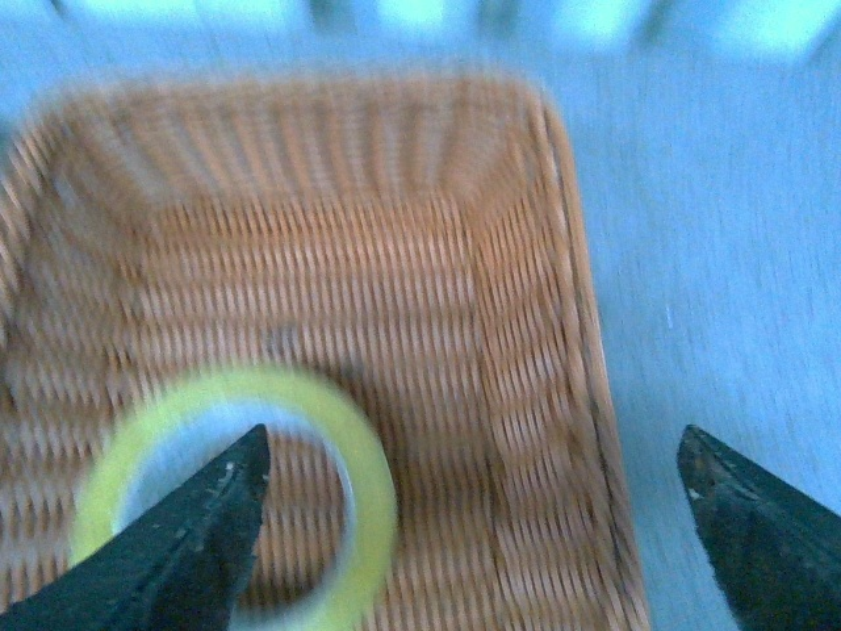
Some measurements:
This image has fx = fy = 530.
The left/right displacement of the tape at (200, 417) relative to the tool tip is eighty-six millimetres left.
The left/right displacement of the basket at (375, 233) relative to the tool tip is thirty-three millimetres left.
